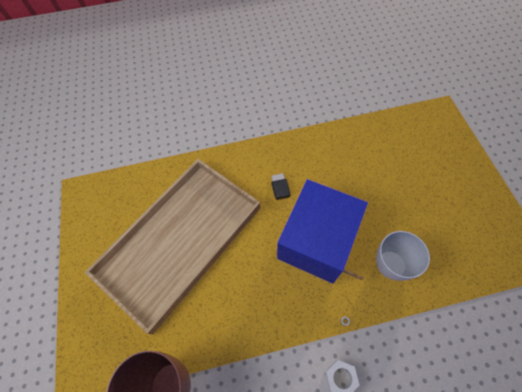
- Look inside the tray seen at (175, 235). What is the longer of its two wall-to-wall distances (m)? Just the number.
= 0.205
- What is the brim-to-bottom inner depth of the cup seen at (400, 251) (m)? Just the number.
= 0.050
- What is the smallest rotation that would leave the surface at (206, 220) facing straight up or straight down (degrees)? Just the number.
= 0
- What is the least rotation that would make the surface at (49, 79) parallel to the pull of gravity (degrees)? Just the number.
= 90
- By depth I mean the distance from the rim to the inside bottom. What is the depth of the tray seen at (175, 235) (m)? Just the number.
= 0.017
